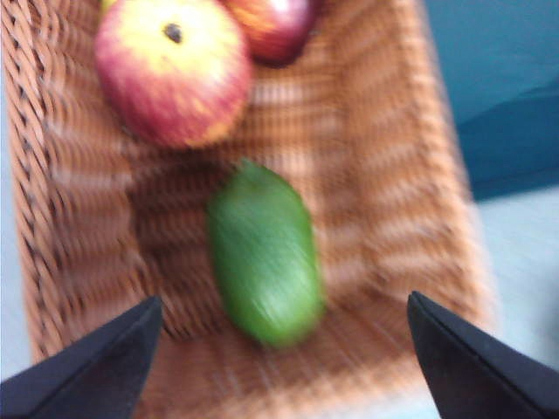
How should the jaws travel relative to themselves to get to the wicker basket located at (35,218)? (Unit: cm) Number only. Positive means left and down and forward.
10.1, -1.2, 4.3
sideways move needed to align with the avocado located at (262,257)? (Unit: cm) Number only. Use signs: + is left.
1.1
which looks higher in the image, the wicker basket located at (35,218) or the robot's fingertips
the wicker basket located at (35,218)
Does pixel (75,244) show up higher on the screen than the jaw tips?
yes
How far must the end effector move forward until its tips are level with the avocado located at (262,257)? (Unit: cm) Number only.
4.8
